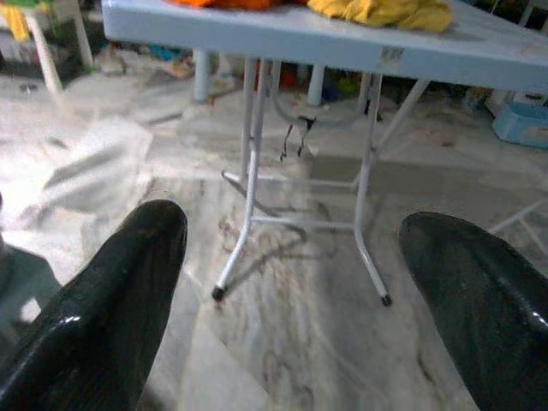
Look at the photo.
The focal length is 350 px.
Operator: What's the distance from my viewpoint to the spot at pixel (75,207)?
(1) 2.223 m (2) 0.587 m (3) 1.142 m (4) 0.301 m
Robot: 3
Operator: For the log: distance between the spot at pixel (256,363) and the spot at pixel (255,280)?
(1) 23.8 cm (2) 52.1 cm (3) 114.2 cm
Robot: 1
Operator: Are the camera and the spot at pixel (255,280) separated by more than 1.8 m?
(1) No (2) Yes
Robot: 1
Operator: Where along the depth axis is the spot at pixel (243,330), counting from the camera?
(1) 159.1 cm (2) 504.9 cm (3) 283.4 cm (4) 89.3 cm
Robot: 4
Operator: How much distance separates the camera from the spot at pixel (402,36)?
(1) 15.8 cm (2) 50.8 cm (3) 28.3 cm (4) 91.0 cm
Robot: 2
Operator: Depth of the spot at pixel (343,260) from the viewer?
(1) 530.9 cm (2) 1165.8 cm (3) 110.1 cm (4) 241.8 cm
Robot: 3
